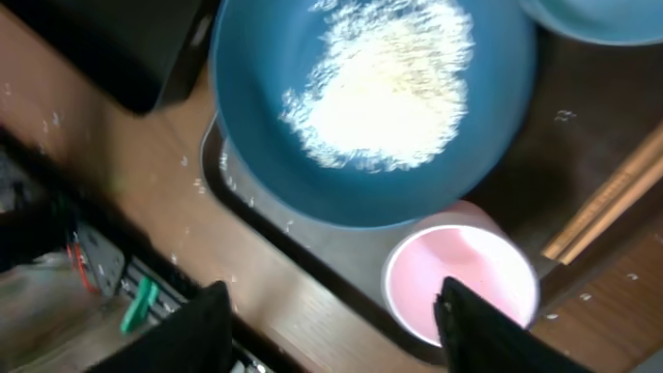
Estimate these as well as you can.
Input: To line the hand up with the light-blue bowl at 611,22, how far left or right, and how far up or down (inches)?
Output: The move is 6.6 in right and 3.0 in up.
Input: Along the tool's pointing axis, how far past the tip is the light-blue bowl at 611,22 (inches)?
Output: Something like 5.9 in.
